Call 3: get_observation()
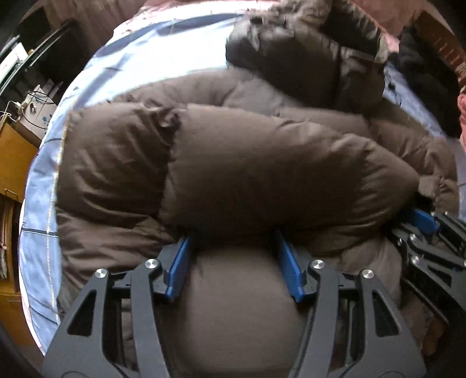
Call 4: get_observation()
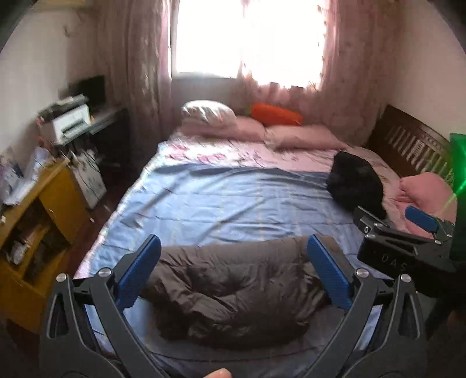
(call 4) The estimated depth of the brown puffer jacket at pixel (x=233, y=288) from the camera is 363 millimeters.
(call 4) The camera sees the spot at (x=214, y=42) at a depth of 1226 millimeters.
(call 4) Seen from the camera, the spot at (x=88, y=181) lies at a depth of 1167 millimeters.
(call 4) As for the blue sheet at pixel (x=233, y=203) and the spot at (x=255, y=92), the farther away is the spot at (x=255, y=92).
